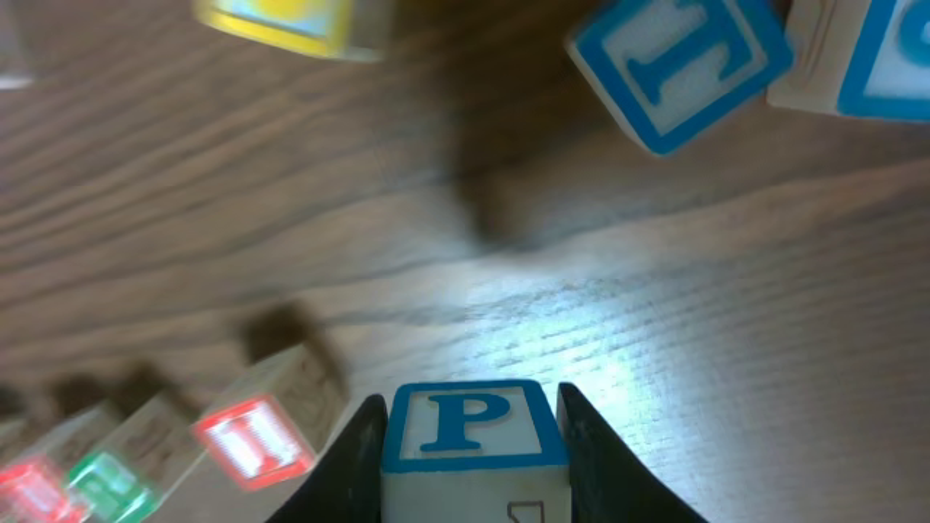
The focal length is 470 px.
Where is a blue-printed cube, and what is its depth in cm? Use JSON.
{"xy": [475, 456], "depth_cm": 7.6}
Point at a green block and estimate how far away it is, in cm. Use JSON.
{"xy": [114, 491], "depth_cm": 16.6}
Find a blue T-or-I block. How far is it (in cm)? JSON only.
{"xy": [676, 57], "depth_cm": 8.9}
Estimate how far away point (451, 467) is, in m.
0.07
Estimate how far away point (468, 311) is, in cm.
15.2
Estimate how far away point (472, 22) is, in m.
0.12
